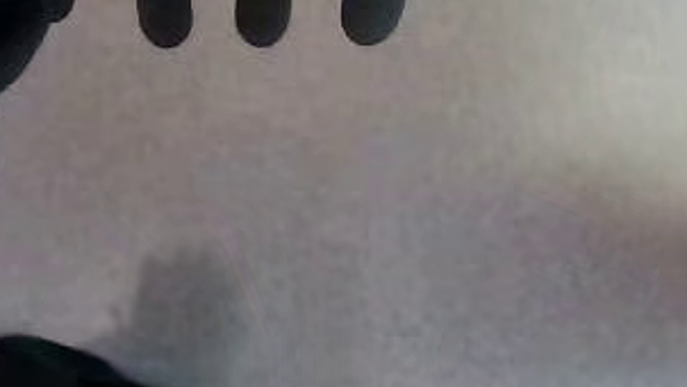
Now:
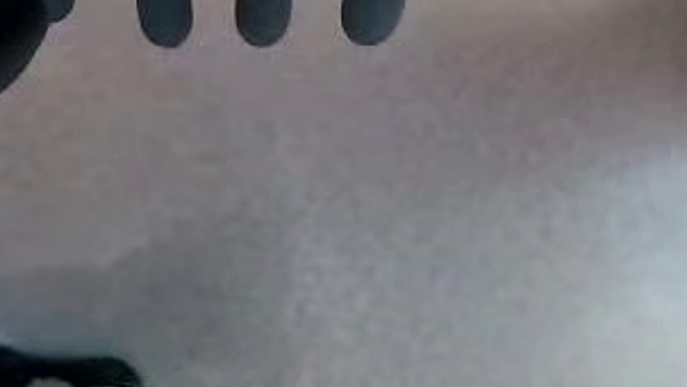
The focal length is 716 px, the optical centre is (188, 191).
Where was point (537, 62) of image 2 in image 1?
[679, 265]
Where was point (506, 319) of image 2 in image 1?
out of view
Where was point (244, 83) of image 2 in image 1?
[396, 192]
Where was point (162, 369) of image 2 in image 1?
out of view
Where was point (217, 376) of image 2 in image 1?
out of view
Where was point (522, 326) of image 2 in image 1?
out of view
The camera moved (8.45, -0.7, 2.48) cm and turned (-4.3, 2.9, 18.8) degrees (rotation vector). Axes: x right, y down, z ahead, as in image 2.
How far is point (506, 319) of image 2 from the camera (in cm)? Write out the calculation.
Match in image 1: out of view, so can't triangulate
Estimated depth ≈ 59.3 cm
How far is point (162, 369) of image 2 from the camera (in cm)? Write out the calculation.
Match in image 1: out of view, so can't triangulate
Estimated depth ≈ 56.1 cm
